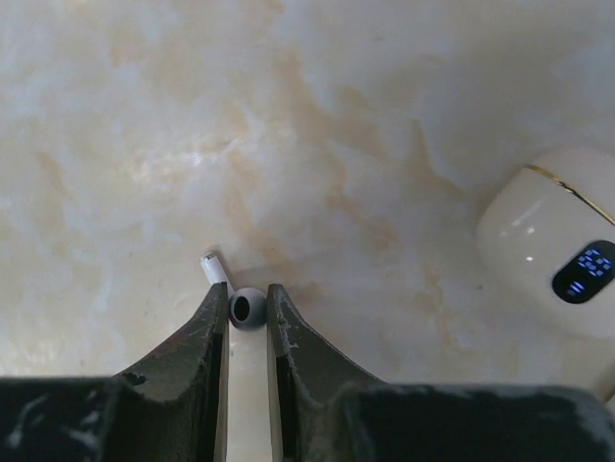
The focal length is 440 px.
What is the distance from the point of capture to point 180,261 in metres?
0.15

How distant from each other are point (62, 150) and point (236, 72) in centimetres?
6.7

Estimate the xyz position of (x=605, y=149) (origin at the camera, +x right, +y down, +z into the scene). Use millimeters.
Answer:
(88, -24, 140)

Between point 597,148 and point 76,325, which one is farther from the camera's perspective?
point 76,325

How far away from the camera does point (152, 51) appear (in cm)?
13.9

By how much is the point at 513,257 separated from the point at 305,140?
0.229ft

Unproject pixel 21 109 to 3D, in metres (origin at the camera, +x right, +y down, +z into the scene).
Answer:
(-0.100, -0.043, 0.144)

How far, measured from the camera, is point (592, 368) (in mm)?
154

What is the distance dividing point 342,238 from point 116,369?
0.10 m

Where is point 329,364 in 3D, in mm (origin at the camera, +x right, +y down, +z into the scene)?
(4, 25, 84)

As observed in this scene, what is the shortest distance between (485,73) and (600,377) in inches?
4.19

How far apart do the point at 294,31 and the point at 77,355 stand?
0.465 feet

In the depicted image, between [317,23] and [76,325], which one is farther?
[76,325]

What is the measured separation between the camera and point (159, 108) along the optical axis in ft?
0.47

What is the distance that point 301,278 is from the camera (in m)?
0.15

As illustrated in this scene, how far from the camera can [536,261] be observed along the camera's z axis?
12.6 cm

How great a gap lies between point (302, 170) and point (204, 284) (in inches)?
2.08

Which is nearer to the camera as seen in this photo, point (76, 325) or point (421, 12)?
point (421, 12)

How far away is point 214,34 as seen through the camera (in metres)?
0.14

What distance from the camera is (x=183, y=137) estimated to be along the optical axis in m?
0.14

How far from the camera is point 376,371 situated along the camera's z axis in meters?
0.16
